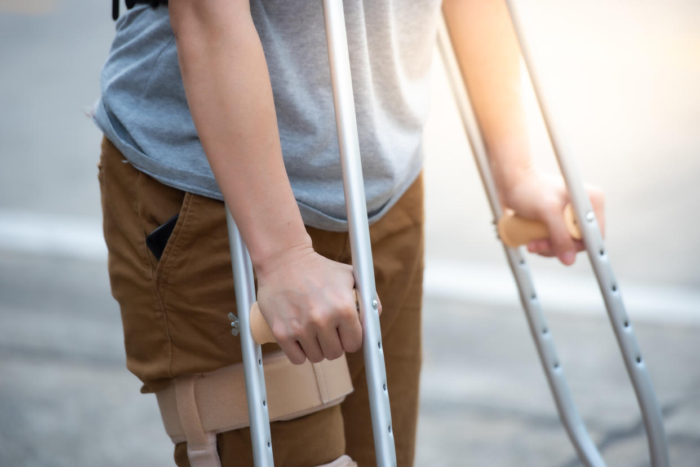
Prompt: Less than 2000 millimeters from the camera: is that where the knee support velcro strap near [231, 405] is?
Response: yep

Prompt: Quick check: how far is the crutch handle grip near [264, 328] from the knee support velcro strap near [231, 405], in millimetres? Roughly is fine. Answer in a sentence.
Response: Going straight from the crutch handle grip near [264, 328] to the knee support velcro strap near [231, 405] covers 132 millimeters.

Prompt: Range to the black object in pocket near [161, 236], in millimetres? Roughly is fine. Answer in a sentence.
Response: The depth at the black object in pocket near [161, 236] is 1141 millimeters.

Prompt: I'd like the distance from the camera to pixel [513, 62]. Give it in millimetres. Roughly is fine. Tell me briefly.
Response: The z-distance from the camera to pixel [513, 62] is 1333 millimeters.

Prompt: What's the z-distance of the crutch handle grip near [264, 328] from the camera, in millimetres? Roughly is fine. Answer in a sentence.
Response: The camera sees the crutch handle grip near [264, 328] at a depth of 1070 millimeters.

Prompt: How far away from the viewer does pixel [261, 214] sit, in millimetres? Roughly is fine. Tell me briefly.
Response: The image puts pixel [261, 214] at a depth of 1040 millimeters.

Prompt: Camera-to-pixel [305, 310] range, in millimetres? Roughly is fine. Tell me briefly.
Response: From the lens, pixel [305, 310] is about 1022 millimeters away.

